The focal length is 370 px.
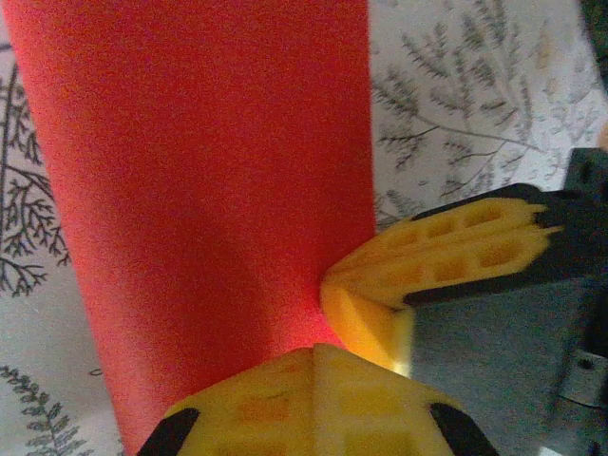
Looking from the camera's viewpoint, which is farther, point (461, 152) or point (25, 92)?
point (461, 152)

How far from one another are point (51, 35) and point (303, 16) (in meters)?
0.057

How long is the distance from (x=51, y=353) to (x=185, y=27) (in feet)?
0.251

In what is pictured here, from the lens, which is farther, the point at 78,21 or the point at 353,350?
the point at 353,350

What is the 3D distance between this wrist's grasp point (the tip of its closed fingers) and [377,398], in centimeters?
2.7

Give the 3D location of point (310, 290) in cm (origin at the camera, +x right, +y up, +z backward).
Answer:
(0.1, -1.9, -11.5)

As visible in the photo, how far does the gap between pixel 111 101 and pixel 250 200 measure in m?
0.038

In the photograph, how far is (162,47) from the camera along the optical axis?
0.244ft

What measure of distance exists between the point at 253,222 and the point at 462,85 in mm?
98

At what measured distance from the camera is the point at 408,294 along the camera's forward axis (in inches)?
3.45

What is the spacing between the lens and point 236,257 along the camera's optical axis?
0.313 feet

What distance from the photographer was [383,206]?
0.420 ft

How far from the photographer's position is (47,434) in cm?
8.4

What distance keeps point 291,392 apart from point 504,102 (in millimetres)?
148

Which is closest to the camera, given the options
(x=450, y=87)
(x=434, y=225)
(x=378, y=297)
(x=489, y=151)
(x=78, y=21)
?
(x=78, y=21)

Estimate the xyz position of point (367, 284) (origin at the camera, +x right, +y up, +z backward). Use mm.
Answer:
(16, -15, -100)

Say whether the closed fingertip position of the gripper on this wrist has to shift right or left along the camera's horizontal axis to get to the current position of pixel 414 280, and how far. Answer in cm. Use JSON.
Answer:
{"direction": "right", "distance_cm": 2.6}

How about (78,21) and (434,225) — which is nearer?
(78,21)

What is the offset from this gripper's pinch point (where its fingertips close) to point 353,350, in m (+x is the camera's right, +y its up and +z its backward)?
(0.012, -0.001, -0.012)

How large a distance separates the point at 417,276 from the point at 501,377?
2.9 centimetres

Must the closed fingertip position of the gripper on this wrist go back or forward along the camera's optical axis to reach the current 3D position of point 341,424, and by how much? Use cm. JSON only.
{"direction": "back", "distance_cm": 3.5}

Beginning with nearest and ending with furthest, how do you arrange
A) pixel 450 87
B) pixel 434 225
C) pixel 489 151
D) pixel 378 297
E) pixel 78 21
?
pixel 78 21 → pixel 378 297 → pixel 434 225 → pixel 450 87 → pixel 489 151

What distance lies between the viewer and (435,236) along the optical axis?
11.2 cm

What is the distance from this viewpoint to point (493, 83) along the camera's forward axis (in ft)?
0.484

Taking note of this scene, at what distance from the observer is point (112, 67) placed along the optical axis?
0.070 meters

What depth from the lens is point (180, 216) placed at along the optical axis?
8.4cm

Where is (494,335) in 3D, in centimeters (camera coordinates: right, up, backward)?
(4.0, -2.3, -7.9)
